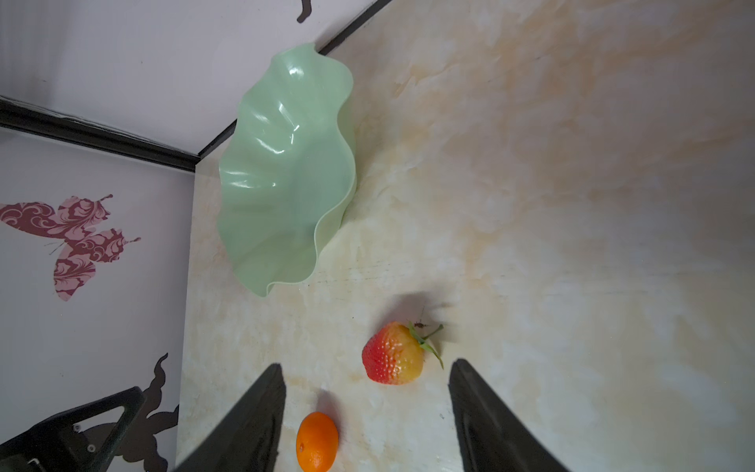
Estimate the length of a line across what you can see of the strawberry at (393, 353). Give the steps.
Physical span ≈ 5.8 cm
Endpoints: (362, 353), (437, 353)
Span in pixels = 437 - 362 = 75 px
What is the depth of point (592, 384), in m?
0.141
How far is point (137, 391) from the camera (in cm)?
22.8
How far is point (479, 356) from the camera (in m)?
0.178
